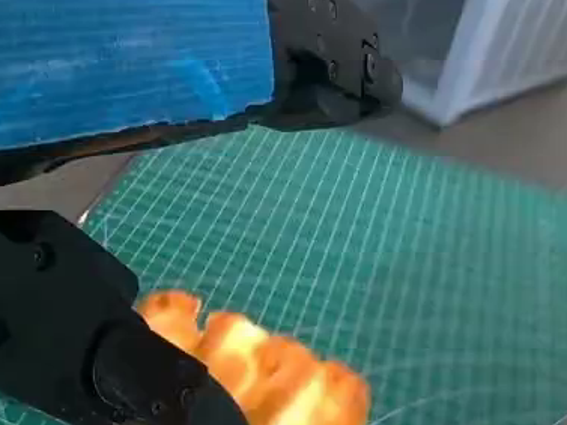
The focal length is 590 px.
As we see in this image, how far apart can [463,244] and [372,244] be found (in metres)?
0.057

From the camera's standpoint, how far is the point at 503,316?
320mm

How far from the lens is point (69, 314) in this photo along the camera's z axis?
84mm

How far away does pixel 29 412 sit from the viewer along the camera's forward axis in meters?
0.256

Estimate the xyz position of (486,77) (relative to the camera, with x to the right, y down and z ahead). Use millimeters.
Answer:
(489, -326, 1417)

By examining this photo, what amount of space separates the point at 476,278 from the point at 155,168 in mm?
205

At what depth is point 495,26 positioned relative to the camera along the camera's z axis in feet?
4.287

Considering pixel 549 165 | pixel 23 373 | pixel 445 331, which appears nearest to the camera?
pixel 23 373

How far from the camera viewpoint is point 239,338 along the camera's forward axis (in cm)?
23.5

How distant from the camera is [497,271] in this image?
34.2 cm

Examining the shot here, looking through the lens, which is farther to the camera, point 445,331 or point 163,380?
point 445,331

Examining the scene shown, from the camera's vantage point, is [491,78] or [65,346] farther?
[491,78]

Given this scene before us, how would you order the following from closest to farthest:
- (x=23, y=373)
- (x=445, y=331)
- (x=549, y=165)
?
(x=23, y=373)
(x=445, y=331)
(x=549, y=165)

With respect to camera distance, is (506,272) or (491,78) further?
(491,78)

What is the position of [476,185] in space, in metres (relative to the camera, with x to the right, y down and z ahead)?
(0.129, -0.018, 0.395)

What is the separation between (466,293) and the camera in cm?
32.8

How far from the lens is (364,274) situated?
33.1 centimetres

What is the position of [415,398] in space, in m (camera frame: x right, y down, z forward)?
(0.063, 0.088, 0.280)

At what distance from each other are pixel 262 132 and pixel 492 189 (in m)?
0.160

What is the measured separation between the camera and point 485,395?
28.4 cm

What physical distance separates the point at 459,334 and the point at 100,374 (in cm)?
25.5

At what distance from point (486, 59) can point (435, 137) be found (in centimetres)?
21.5
